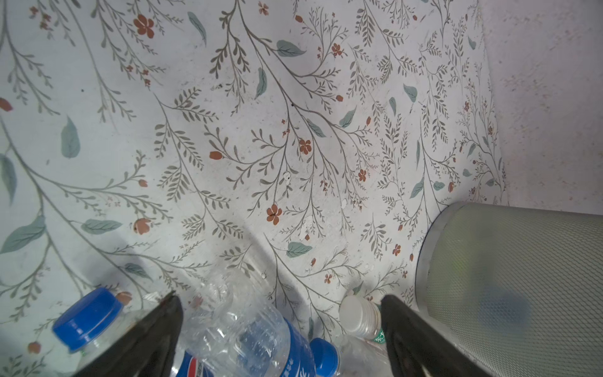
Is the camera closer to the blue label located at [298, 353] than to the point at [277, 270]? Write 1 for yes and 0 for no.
1
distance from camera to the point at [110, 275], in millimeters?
165
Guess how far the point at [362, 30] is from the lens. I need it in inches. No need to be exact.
10
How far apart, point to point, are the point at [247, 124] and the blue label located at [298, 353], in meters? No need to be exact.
0.19
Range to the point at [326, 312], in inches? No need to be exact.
10
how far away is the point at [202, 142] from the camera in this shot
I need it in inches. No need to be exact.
7
